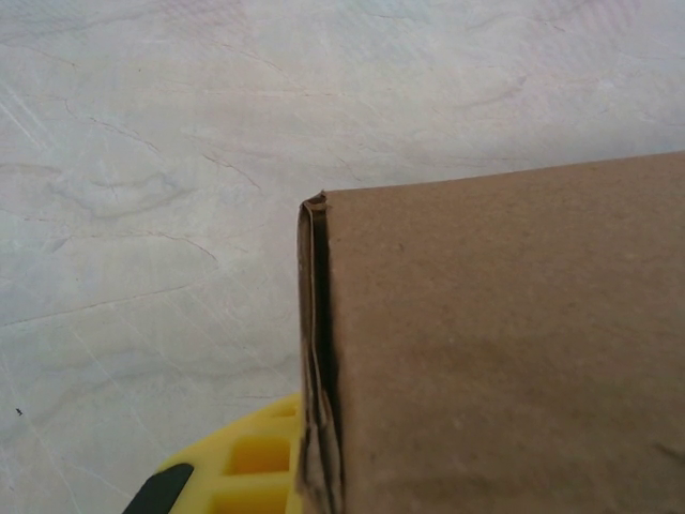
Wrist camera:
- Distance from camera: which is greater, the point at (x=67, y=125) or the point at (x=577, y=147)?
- The point at (x=67, y=125).
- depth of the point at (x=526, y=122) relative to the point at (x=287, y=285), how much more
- Around 4.9cm.
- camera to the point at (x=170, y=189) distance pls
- Around 26.6cm.
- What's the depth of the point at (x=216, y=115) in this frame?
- Around 29.8cm.
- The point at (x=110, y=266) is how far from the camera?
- Around 24.0cm.
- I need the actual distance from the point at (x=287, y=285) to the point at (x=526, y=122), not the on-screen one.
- Around 19.0cm.
